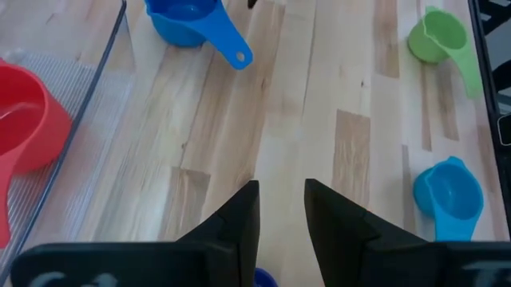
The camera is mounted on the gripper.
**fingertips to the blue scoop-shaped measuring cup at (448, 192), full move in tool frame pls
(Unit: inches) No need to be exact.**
Right 9 inches; down 4 inches; forward 7 inches.

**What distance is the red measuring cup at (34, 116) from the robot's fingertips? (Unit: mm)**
271 millimetres.

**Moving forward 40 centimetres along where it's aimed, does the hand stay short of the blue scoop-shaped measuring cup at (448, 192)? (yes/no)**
No.

